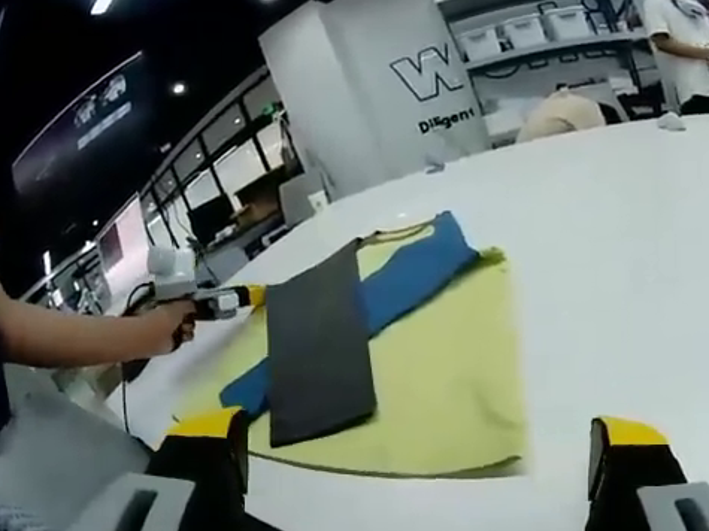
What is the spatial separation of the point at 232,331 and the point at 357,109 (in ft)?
8.20

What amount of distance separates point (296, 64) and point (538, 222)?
9.614 feet

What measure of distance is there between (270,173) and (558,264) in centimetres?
328.5

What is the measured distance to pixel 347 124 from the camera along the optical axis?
2.60 m

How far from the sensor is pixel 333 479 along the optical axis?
6.45 inches

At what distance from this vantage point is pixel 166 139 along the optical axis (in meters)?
3.91

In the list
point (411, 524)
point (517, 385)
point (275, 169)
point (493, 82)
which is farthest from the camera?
point (275, 169)

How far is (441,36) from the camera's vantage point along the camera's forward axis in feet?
7.03

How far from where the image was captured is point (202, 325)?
1.963ft

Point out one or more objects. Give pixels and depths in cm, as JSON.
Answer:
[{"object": "grey sleeve", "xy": [311, 345], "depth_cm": 31.6}, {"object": "yellow template", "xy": [455, 364], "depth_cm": 20.6}]

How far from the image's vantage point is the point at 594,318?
173mm

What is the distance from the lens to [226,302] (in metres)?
0.41

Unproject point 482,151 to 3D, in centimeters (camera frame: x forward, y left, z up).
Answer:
(250.1, -110.4, 103.0)

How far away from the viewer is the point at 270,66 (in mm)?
2585

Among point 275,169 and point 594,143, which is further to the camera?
point 275,169

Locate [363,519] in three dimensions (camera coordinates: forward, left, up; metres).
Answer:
(0.129, 0.002, -0.136)

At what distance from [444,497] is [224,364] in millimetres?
340

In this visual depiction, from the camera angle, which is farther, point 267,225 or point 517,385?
point 267,225
